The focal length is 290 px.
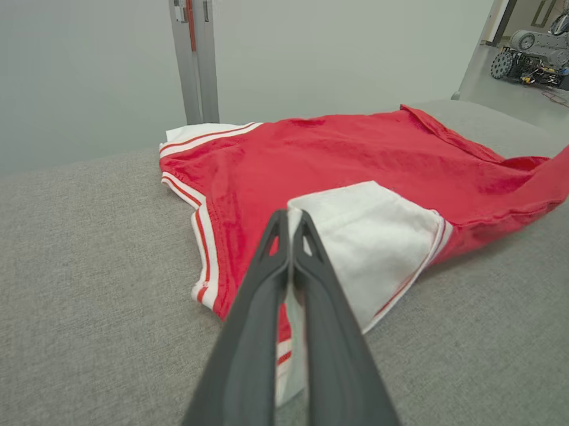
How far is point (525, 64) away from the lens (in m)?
2.157

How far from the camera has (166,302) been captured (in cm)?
19.7

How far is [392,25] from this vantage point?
0.785 m

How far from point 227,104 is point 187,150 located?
1.348 ft

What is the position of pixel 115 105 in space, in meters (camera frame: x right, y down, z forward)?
(-0.347, -0.221, 0.573)

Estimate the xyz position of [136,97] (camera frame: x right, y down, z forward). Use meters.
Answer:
(-0.308, -0.241, 0.584)

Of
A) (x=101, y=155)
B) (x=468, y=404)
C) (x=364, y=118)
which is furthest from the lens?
(x=101, y=155)

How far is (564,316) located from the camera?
0.221 meters

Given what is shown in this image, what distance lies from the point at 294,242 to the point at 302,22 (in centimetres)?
73.4

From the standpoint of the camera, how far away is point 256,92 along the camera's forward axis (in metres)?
0.709

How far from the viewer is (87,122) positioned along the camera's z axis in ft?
1.857

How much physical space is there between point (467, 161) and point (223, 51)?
0.532 m

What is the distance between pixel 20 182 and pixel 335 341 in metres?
0.382

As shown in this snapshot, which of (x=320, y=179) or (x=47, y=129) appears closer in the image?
(x=320, y=179)

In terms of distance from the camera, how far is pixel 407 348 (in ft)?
0.622

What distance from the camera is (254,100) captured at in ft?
2.360

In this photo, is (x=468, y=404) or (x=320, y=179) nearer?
(x=468, y=404)

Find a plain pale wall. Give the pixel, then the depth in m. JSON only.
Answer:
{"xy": [47, 71], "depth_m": 0.485}
